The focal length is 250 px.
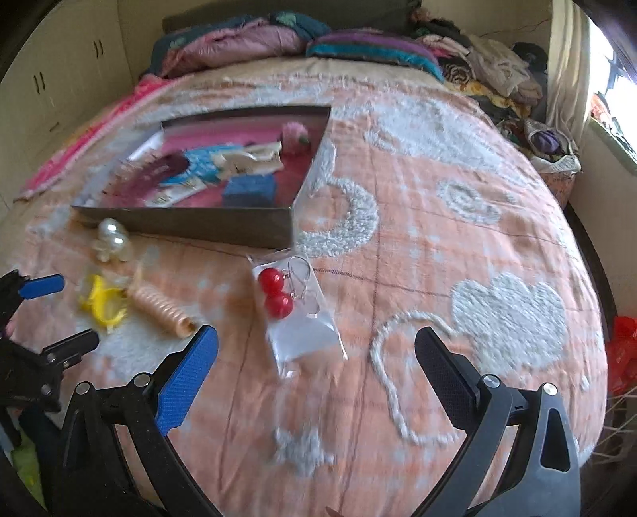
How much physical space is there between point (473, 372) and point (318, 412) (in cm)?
8.9

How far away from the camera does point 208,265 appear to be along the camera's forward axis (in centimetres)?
17.8

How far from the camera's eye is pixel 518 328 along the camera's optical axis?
141mm

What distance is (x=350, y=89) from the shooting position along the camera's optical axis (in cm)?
46.0

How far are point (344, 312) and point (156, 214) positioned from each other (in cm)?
16.6

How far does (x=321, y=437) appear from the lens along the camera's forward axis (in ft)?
0.366

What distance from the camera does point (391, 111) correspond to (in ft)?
1.222

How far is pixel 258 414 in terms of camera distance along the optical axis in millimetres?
119

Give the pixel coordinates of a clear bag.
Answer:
(287,302)

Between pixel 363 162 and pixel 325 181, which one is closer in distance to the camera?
pixel 325 181

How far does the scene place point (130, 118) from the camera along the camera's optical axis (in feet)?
1.622

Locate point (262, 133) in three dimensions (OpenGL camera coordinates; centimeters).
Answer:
(-7.5, 17.7, -30.1)

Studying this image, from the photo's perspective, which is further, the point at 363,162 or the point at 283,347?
the point at 363,162

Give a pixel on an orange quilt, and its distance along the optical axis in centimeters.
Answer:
(438, 247), 18.2 centimeters

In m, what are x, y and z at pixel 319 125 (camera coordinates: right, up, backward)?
(0.003, 0.185, -0.296)

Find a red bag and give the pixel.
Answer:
(621,350)

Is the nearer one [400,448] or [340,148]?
[400,448]

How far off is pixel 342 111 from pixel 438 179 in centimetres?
22.4

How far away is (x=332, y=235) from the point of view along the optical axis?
0.616 feet

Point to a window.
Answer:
[609, 76]

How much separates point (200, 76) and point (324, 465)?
1332 millimetres
